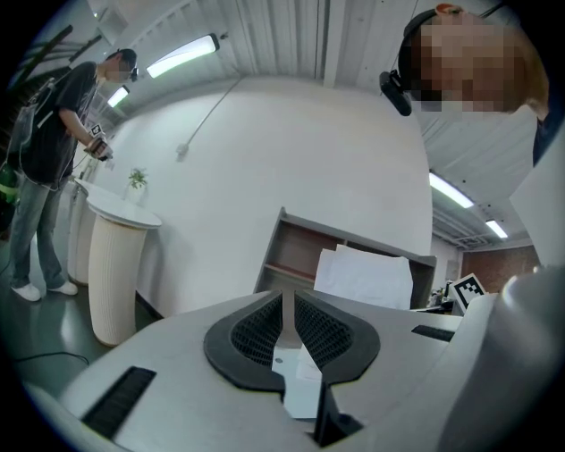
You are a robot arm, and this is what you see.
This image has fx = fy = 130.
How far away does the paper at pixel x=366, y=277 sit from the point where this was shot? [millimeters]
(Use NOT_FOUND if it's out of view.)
286mm
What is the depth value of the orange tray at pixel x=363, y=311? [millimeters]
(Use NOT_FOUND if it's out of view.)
NOT_FOUND
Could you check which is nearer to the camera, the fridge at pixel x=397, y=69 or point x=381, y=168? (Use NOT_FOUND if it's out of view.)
NOT_FOUND
